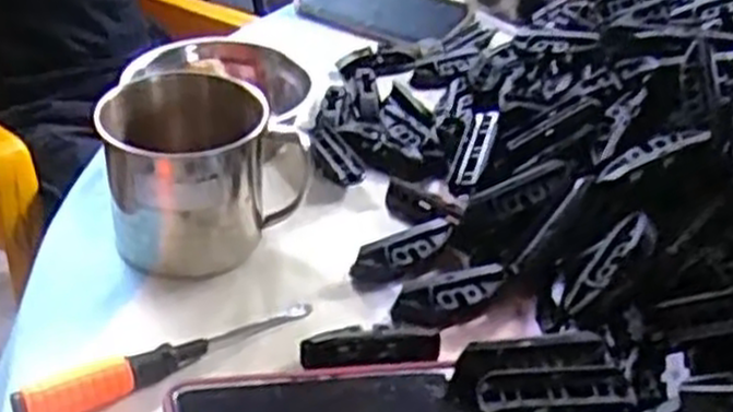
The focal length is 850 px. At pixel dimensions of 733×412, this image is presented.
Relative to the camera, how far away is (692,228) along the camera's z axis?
0.48m

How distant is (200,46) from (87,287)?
22.8cm

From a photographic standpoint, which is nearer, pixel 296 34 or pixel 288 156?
pixel 288 156

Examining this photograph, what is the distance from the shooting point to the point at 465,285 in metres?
0.48

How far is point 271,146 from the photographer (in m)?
0.60

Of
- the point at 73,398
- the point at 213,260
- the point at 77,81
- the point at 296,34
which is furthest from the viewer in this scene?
the point at 77,81

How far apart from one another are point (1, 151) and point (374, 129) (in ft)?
1.83

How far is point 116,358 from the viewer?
419 mm

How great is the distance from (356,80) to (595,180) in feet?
0.81

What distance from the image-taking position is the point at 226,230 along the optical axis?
483mm

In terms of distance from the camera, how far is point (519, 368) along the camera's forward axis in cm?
41.7

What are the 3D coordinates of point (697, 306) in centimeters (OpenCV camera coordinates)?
(16.8, 5.1, 44.8)

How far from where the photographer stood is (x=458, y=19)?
2.544 ft

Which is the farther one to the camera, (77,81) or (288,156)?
(77,81)

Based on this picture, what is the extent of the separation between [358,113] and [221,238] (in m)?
0.20

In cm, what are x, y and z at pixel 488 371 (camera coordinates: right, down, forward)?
(5.9, 7.9, 41.7)

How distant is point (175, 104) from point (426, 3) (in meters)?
0.36

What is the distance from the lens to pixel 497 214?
51.4 centimetres

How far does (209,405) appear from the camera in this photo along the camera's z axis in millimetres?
388

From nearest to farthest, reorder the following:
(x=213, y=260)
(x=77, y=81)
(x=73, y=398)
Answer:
(x=73, y=398)
(x=213, y=260)
(x=77, y=81)

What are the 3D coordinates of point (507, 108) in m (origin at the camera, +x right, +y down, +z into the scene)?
(0.095, -0.066, 0.586)

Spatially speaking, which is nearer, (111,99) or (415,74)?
(111,99)

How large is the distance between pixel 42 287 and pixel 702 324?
1.178ft
